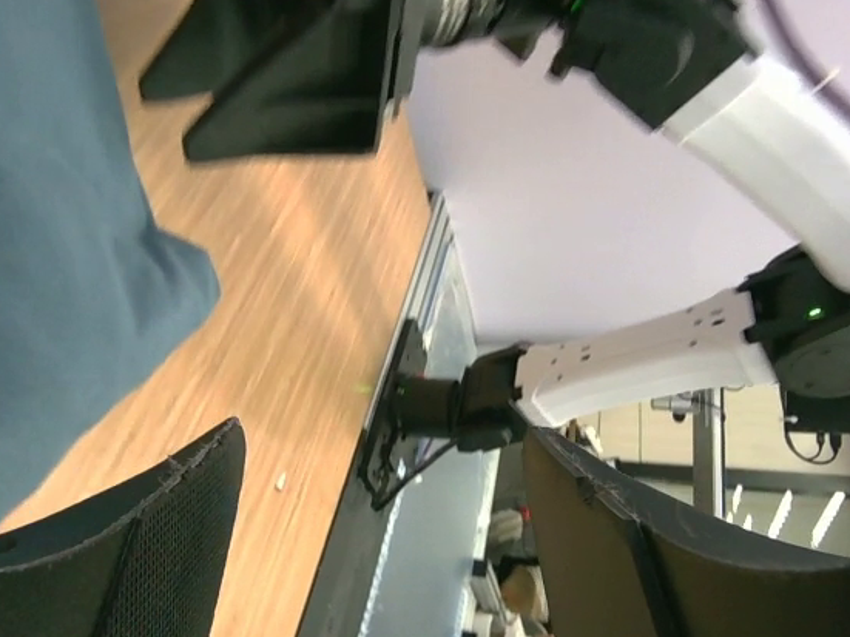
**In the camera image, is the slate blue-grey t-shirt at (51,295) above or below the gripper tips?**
The slate blue-grey t-shirt at (51,295) appears above the gripper tips in the camera image.

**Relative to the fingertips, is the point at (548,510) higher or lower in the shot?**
In the shot, the point at (548,510) appears lower than the fingertips.

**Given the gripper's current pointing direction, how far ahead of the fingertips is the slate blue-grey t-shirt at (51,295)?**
6.7 cm in the pointing direction.

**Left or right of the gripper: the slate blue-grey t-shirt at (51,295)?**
Left, that's it.

